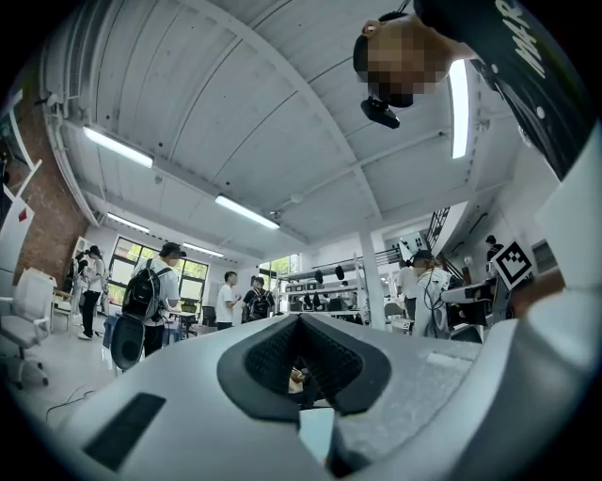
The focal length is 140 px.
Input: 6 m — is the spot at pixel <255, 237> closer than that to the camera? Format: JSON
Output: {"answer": true}
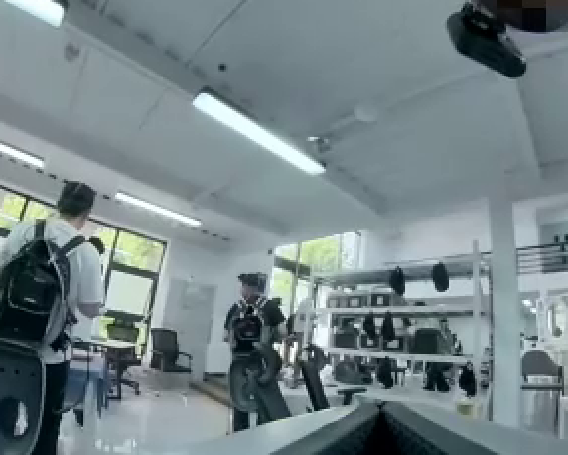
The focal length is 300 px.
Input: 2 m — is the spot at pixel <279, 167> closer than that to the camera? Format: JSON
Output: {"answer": false}
